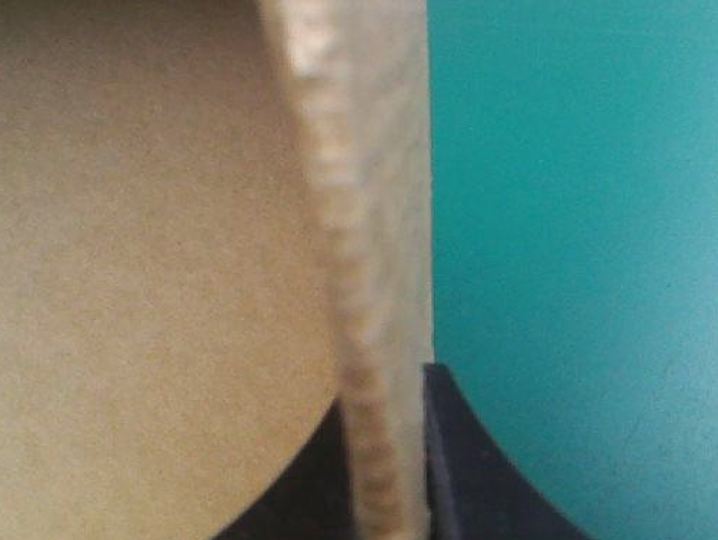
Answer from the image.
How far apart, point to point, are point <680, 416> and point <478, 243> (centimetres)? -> ~18.3 centimetres
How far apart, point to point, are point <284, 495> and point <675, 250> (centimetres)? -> ~42.6 centimetres
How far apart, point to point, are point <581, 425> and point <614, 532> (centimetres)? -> ~6.2 centimetres
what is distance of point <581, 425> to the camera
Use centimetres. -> 43.7 centimetres, roughly.
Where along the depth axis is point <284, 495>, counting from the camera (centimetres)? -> Point <284, 495> sits about 8.1 centimetres away.
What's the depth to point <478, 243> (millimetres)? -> Roughly 526 millimetres.
